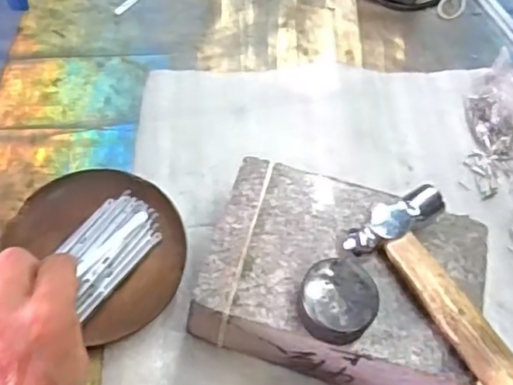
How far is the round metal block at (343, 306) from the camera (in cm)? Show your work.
Edge pixels: (338, 258), (338, 345)
True size ≈ 4.4 cm
Apparent size = 345 - 258 = 87 px
Focal length ≈ 590 px
Depth = focal length · true size / apparent size = 590 · 4.4 / 87 = 29.8 cm
